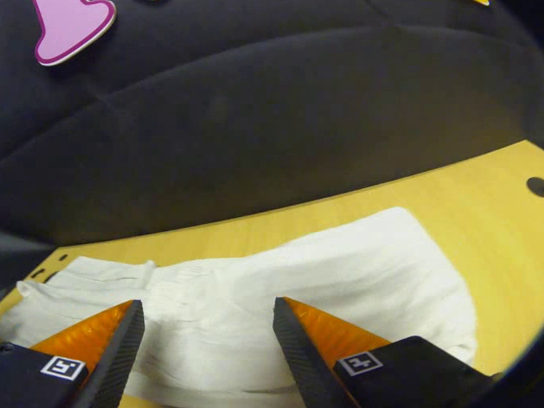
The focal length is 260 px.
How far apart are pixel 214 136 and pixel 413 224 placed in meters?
0.25

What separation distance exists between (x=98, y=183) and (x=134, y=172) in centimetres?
7.2

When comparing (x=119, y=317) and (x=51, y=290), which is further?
(x=51, y=290)

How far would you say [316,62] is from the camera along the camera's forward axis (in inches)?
8.73

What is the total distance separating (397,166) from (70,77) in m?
0.43

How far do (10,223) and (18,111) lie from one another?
1.331ft

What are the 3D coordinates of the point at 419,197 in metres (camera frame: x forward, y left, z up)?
(0.301, -0.199, 0.007)

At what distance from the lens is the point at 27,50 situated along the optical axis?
145 millimetres

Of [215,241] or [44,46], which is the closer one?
[44,46]

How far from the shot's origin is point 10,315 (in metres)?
0.25

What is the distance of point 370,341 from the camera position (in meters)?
0.10

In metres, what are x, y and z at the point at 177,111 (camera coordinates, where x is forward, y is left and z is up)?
(0.247, 0.098, 0.115)

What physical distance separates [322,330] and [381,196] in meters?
0.27

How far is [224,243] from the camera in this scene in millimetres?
347

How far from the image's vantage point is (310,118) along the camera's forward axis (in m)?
0.27

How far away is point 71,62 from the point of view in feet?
0.58

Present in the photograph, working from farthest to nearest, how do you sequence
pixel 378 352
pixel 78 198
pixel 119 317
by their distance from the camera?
pixel 78 198 → pixel 119 317 → pixel 378 352

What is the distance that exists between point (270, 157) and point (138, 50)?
0.668ft

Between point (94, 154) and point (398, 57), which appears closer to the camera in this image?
point (398, 57)

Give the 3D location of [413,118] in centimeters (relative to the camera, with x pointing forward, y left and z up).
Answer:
(27.0, -18.4, 11.3)

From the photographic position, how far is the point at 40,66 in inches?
6.56

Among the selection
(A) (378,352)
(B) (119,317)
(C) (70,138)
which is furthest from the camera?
(C) (70,138)

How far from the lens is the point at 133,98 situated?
227mm
